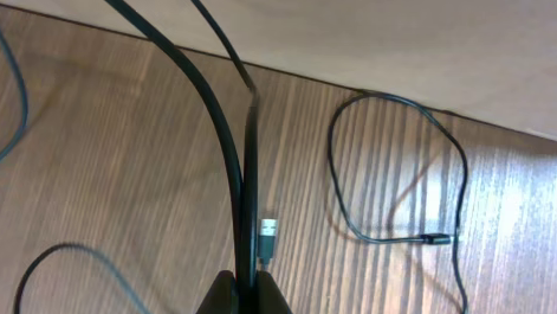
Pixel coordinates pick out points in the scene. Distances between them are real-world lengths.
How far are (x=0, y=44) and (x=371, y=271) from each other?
353mm

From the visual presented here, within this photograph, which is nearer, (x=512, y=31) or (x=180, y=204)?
(x=512, y=31)

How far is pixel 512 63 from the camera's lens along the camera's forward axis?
243 millimetres

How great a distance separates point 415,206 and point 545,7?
0.180 meters

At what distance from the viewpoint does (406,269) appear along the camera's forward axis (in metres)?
0.321

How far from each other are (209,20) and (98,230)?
0.177m

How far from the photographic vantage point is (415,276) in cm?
32.1

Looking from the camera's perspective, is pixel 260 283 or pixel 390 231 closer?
pixel 260 283

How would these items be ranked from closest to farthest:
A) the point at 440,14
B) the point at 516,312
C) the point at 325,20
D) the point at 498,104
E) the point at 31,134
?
the point at 440,14, the point at 325,20, the point at 31,134, the point at 498,104, the point at 516,312

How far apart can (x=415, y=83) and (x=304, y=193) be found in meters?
0.120

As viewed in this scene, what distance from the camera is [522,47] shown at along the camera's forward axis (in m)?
0.225

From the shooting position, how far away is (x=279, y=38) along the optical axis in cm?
26.6

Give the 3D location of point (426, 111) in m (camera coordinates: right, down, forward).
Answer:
(0.126, -0.039, 0.339)

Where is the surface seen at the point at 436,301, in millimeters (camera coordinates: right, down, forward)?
(126, 116, 321)

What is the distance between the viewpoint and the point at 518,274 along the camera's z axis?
33.6cm

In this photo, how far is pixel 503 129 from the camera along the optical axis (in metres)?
0.352

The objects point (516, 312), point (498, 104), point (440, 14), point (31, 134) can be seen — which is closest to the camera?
point (440, 14)

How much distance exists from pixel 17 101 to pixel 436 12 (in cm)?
30.4

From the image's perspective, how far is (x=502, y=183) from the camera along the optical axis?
0.345m

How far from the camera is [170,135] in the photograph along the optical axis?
11.94 inches

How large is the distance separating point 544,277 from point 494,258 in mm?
46

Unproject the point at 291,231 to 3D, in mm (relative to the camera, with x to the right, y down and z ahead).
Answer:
(9, 59, 309)

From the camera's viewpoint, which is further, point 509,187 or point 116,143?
point 509,187
